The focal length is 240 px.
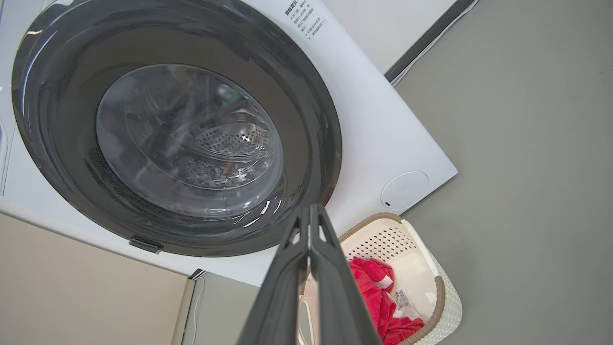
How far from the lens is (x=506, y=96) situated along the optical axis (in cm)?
52.9

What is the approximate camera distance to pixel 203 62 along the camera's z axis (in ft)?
0.977

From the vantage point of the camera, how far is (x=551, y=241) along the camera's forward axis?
360 mm

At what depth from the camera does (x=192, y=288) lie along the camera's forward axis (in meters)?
1.345

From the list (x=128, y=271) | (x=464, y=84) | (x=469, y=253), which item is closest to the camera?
(x=469, y=253)

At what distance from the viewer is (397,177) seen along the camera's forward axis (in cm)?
49.6

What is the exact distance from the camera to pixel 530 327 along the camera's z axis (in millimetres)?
330

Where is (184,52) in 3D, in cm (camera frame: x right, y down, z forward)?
(-15.1, -14.8, 28.7)

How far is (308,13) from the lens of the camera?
30.7 cm

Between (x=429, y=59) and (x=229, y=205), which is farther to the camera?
(x=429, y=59)

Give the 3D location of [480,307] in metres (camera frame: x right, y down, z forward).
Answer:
(0.299, 0.234, 0.389)

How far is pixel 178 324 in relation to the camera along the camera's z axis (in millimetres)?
1207

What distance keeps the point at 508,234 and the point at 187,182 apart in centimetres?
62.0

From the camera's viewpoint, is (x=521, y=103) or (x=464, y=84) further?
(x=464, y=84)

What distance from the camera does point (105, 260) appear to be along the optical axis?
3.568ft

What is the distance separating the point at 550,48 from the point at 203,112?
0.758 meters

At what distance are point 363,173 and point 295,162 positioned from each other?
14.9 centimetres

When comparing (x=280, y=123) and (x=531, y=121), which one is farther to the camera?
(x=531, y=121)

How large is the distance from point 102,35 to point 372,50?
2.382 feet

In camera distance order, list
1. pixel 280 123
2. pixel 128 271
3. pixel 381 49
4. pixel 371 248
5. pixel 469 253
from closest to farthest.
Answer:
pixel 280 123 < pixel 469 253 < pixel 371 248 < pixel 381 49 < pixel 128 271

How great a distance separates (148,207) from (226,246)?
0.580 ft

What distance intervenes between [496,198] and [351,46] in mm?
407

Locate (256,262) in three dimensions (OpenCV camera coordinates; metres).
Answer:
(-0.130, 0.242, 0.623)
